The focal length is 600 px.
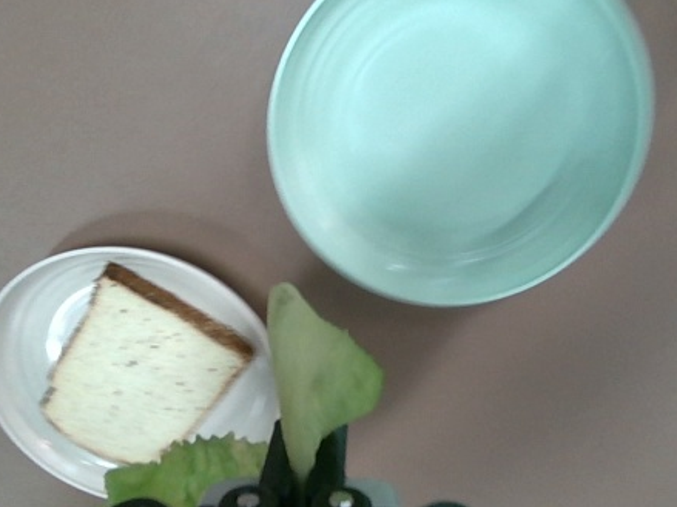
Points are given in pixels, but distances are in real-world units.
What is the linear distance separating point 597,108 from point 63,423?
39.1 cm

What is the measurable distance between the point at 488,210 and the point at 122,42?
227 millimetres

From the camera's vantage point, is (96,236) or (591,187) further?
(96,236)

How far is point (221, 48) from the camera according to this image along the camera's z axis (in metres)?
0.325

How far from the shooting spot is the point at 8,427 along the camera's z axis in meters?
0.404

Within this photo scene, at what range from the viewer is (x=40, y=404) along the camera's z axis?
40.6 cm

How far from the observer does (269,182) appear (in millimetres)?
354

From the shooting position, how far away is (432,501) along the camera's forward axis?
17.55 inches

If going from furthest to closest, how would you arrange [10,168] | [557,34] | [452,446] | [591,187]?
1. [452,446]
2. [10,168]
3. [591,187]
4. [557,34]

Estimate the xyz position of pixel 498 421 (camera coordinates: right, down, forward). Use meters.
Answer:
(0.111, 0.116, 0.411)

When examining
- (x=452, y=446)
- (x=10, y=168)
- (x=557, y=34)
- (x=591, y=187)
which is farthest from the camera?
(x=452, y=446)

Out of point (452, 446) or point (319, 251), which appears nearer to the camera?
point (319, 251)

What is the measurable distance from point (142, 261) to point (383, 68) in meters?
0.181

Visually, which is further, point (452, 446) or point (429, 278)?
point (452, 446)

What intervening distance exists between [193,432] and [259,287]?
116mm

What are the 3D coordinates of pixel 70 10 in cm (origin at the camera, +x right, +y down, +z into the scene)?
(-14.6, -13.2, 32.2)

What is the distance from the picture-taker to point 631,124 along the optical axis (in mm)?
309

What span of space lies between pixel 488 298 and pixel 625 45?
0.154m

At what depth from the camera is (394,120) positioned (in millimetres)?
330

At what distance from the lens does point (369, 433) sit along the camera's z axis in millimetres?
421

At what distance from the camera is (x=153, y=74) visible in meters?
0.333

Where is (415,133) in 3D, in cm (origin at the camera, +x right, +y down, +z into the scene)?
(4.3, -6.8, 33.3)

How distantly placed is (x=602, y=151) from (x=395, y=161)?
11.4 centimetres
